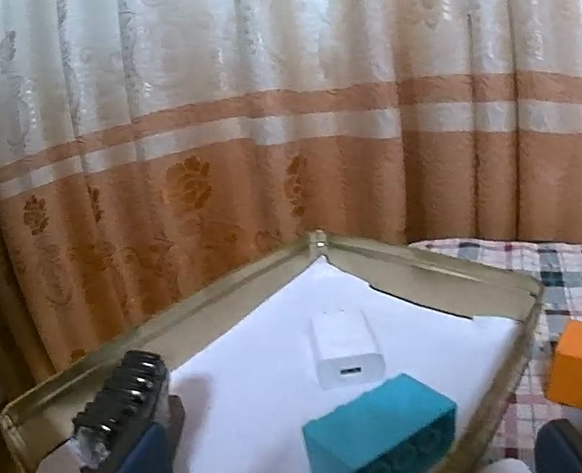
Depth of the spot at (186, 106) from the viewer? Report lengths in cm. about 61.4cm
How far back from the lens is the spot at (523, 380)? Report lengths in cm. about 24.0cm
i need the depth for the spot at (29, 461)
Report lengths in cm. about 19.6cm
